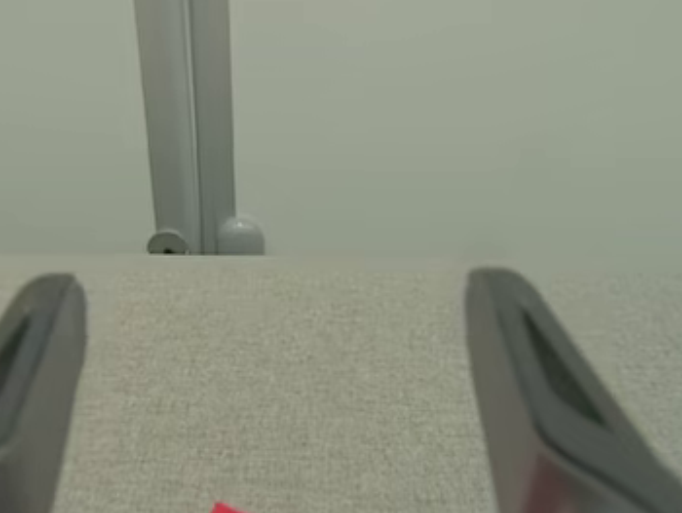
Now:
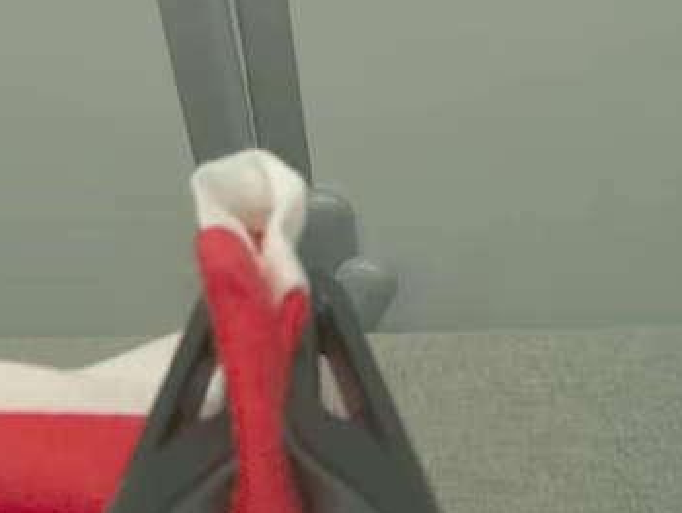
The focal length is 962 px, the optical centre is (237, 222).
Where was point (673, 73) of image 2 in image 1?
[484, 146]
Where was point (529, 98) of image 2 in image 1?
[390, 158]
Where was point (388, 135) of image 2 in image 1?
[293, 179]
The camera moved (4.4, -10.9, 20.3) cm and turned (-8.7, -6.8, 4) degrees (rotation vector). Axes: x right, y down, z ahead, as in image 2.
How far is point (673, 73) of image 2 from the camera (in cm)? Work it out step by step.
In image 1: (484, 146)
Lens distortion: small
With the camera's turn undone = (484, 146) rotated by (8.7, 6.8, -4) degrees = (607, -33)
Disparity in y = -33 - 73 = -106 px
Pixels from centre = -33 - 222 = -255 px
Depth = (focal length * move down - pixels from centre * move ahead) / disparity = (962 * (-10.9) - (-255) * 20.3) / (-106) = (-10485.8 - (-5176.5)) / (-106) = -5309.3 / (-106) = 50.1 cm
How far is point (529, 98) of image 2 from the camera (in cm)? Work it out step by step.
In image 1: (390, 158)
Lens distortion: small
With the camera's turn undone = (390, 158) rotated by (8.7, 6.8, -4) degrees = (505, -10)
Disparity in y = -10 - 98 = -108 px
Pixels from centre = -10 - 222 = -232 px
Depth = (focal length * move down - pixels from centre * move ahead) / disparity = (962 * (-10.9) - (-232) * 20.3) / (-108) = (-10485.8 - (-4709.6)) / (-108) = -5776.2 / (-108) = 53.5 cm
